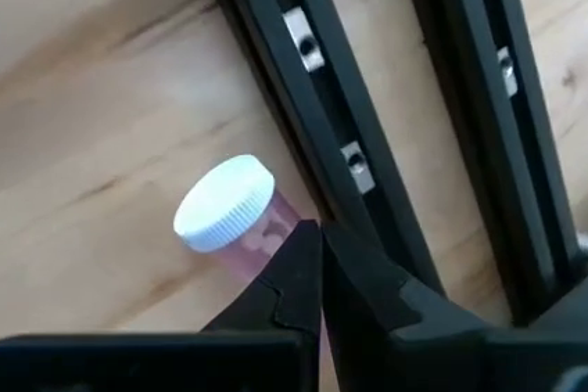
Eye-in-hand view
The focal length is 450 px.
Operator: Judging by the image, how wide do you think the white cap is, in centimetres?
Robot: ~1.8 cm.
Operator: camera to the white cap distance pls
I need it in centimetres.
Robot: ~11.5 cm.
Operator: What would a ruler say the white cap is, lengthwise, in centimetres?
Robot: ~2.8 cm.
